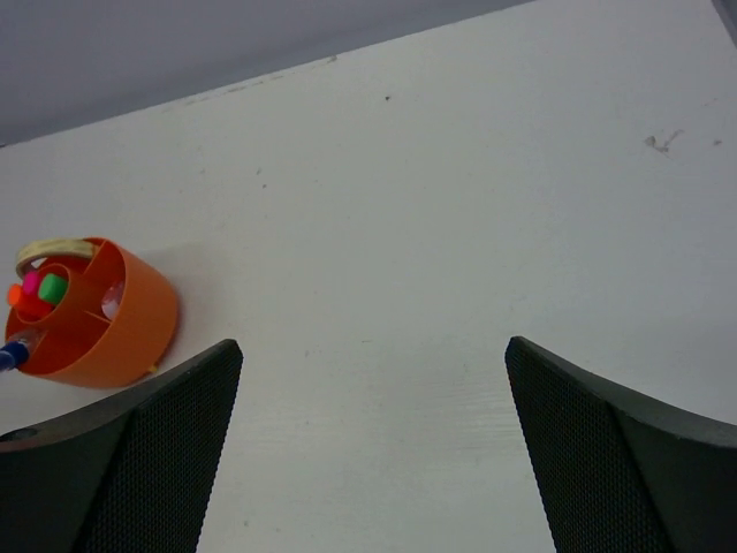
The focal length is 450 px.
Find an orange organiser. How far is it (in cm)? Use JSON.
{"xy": [100, 346], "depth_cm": 41.4}
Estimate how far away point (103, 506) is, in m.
0.074
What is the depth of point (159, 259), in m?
0.564
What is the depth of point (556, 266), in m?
0.417
